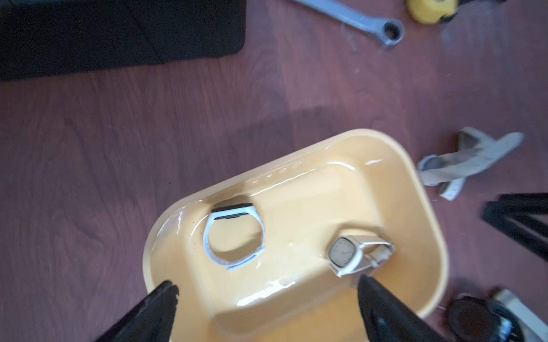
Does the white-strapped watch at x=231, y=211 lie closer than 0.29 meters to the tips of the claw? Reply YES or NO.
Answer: YES
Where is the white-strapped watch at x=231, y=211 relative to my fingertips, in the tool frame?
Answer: left by 0.042 meters, down by 0.039 meters and forward by 0.104 meters
